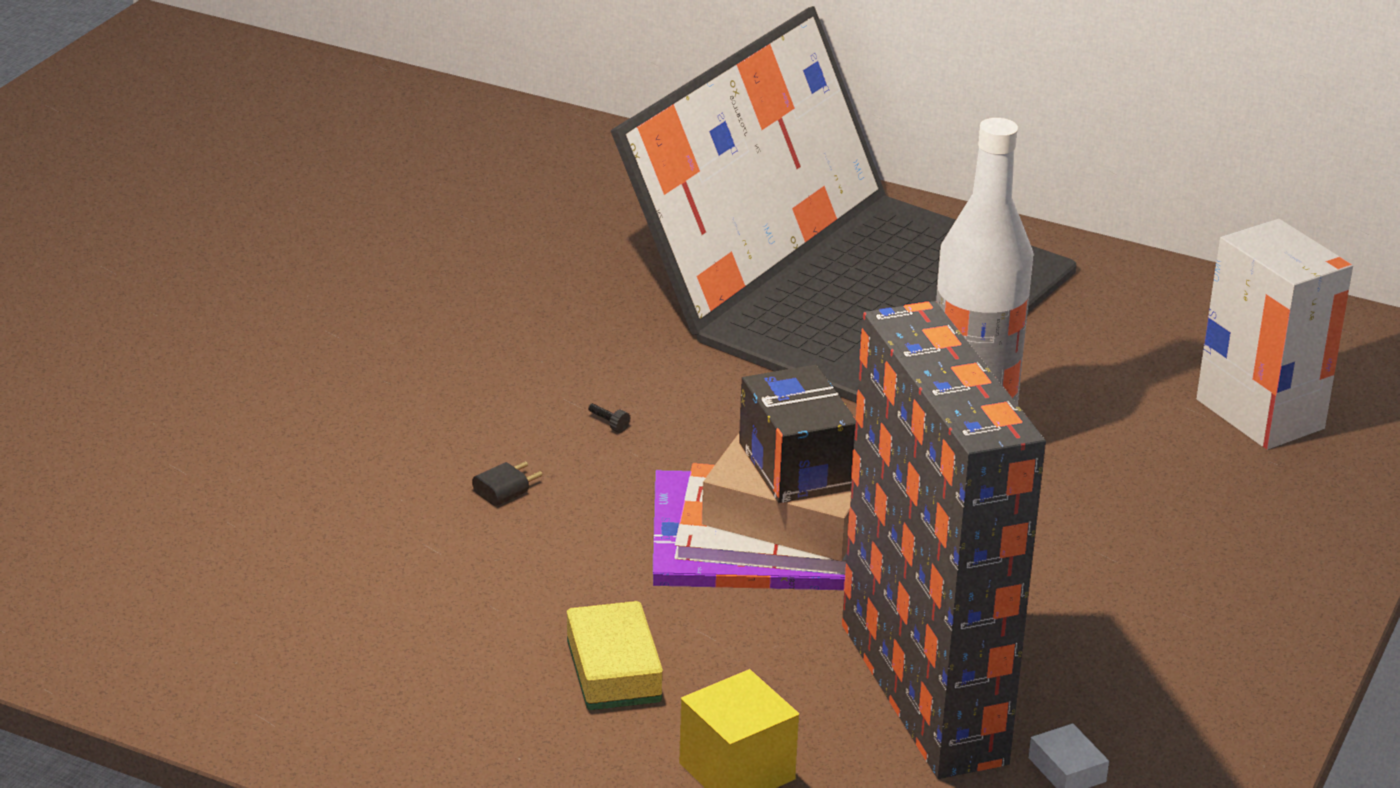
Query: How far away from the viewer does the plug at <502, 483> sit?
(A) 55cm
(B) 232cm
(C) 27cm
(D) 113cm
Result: (B) 232cm
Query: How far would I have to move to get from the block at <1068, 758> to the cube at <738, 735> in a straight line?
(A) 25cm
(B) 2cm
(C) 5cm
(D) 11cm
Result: (A) 25cm
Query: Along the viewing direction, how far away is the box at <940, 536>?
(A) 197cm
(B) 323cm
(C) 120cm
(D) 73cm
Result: (A) 197cm
